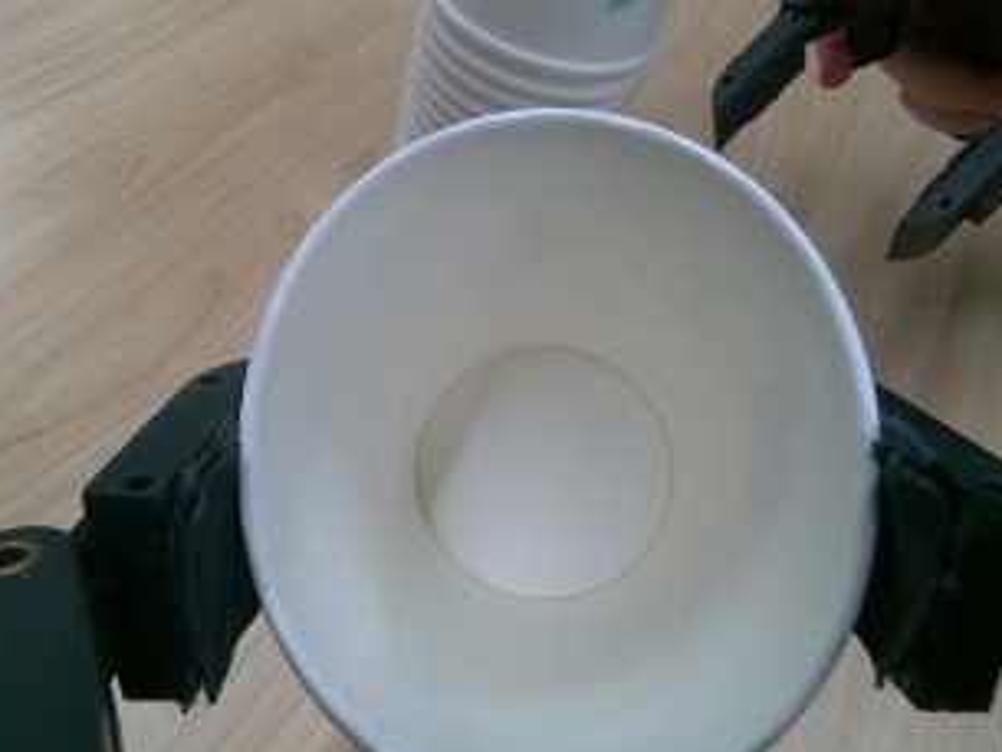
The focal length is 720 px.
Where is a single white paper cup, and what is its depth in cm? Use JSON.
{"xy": [560, 477], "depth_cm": 12.8}
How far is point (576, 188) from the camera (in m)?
0.10
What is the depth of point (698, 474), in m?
0.11
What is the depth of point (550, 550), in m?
0.13
